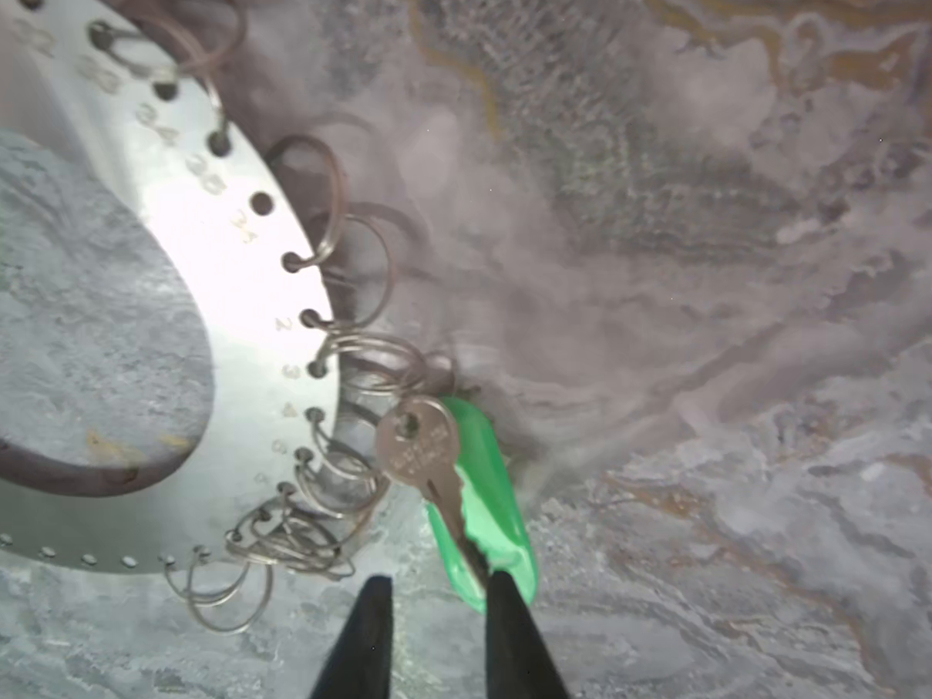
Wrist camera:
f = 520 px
Query: From the wrist cam's point of view, where is the green key at (484, 488) relative to the gripper's aim, horizontally and vertically? No need to be exact. Don't use digits.
Result: Right by one centimetre, up by one centimetre
Query: Along the line the hand is pointing, how far ahead of the fingertips does the green key at (484, 488) lie? No need to be exact. Don't use digits.
Result: Two centimetres
